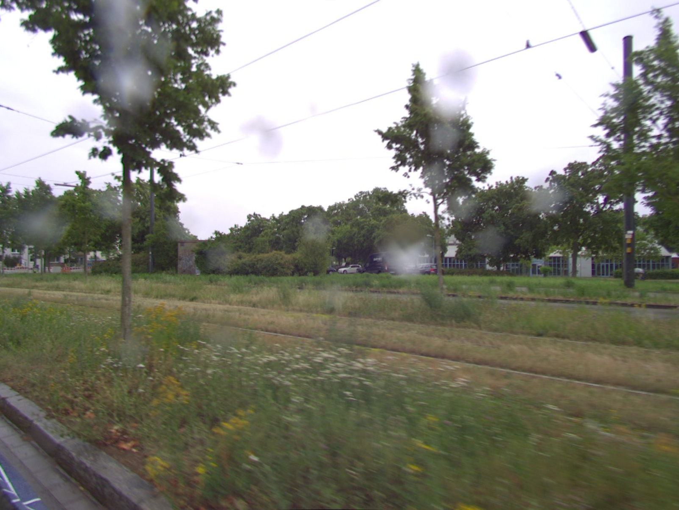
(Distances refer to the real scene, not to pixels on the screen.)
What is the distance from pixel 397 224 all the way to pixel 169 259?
30.5 metres

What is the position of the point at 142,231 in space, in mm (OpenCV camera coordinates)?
(-22170, -2506, 47302)

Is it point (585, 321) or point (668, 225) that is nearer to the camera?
point (585, 321)

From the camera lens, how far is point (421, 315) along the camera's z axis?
439 inches

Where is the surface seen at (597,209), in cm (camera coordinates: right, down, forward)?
(2103, -362, 3487)

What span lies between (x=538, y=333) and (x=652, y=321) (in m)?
2.32

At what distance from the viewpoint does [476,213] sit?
1649 inches

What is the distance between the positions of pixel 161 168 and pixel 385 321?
653cm

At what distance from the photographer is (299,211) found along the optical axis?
1853 inches

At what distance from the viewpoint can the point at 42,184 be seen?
29820mm

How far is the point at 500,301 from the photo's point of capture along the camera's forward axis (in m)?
12.2

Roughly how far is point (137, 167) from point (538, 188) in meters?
37.0

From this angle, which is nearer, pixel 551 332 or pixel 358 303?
pixel 551 332

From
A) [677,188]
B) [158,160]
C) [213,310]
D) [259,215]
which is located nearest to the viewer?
[158,160]

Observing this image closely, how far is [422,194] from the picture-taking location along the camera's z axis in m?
13.2

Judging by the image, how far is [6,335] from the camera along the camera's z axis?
21.6 feet

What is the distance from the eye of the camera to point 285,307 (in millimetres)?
13992

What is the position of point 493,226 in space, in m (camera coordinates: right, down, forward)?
(14.53, -2.57, 40.08)

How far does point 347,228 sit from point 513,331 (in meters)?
65.9

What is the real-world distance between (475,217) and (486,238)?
429 cm

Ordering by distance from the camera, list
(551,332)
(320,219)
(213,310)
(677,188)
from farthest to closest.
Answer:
(320,219) → (213,310) → (677,188) → (551,332)

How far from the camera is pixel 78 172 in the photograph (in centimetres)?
2691

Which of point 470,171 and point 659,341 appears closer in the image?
point 659,341
